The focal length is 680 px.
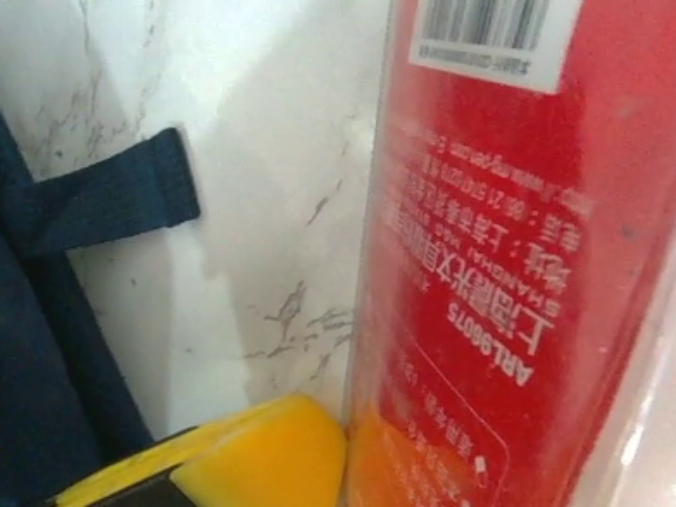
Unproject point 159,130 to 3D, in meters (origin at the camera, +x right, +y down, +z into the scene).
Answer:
(-0.048, -0.033, 0.184)

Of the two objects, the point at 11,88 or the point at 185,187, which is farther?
the point at 11,88

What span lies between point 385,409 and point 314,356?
0.042 meters

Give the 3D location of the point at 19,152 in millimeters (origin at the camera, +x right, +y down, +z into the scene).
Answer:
(-118, -37, 248)

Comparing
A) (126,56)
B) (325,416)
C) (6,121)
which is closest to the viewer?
(325,416)

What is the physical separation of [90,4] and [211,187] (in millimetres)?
72

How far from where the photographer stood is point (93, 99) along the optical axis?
205 millimetres

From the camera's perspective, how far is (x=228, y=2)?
0.158 metres

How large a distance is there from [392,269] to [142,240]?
4.27 inches

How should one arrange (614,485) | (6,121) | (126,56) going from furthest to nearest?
(6,121)
(126,56)
(614,485)

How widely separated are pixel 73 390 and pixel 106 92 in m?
0.092

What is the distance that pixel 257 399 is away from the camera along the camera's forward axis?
0.575 feet

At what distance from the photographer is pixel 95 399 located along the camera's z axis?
215 mm

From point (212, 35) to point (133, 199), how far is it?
0.174 feet

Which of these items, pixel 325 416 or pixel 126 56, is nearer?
pixel 325 416

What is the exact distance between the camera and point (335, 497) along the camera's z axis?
0.131 meters

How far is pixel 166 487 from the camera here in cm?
11.3

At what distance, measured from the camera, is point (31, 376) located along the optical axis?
198 millimetres

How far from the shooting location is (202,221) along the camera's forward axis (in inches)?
7.01

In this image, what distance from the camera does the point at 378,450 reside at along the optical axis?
12.0 cm

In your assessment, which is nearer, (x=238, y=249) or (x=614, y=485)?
(x=614, y=485)

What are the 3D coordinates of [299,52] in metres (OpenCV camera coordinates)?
(-0.008, -0.041, 0.145)
